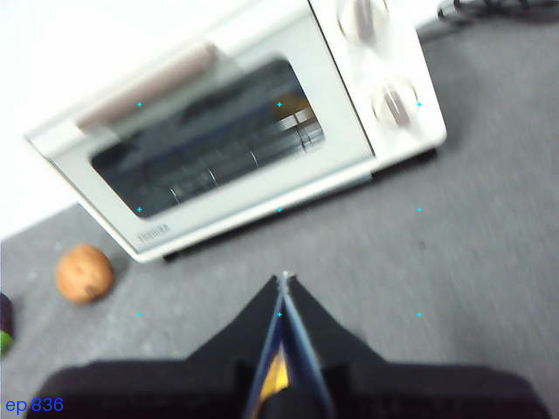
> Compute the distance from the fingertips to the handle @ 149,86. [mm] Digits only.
247
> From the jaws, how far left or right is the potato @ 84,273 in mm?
left 243
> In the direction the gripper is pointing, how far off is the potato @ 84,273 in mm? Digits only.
301
